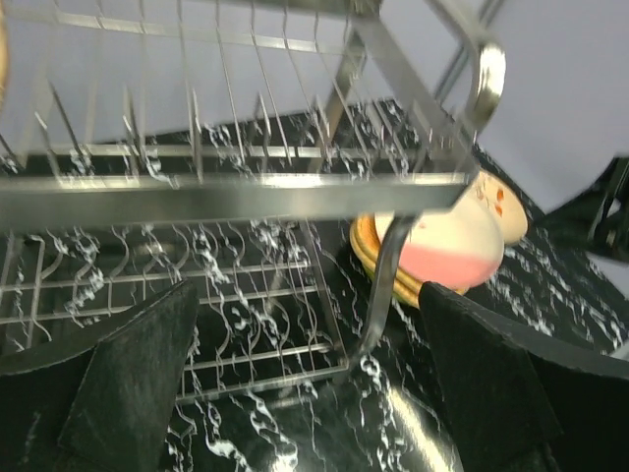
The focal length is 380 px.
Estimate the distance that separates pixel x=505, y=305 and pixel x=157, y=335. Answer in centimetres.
67.2 cm
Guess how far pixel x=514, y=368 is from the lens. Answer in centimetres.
8.0 cm
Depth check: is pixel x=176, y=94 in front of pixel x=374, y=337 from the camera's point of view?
no
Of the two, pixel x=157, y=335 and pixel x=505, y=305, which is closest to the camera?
pixel x=157, y=335
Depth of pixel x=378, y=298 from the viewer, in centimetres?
38.3 cm
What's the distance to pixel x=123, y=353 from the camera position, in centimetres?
8.9 cm
